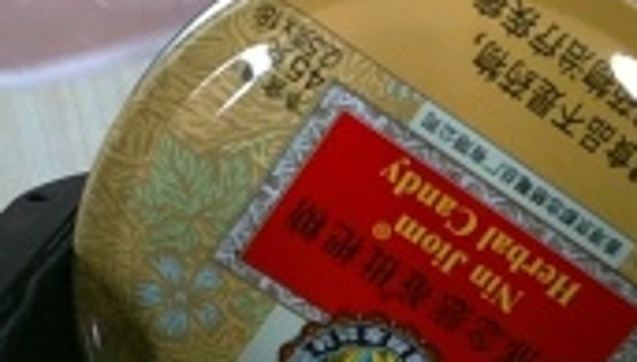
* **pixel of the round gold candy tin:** (433, 263)
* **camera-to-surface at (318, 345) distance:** 2.8 inches.
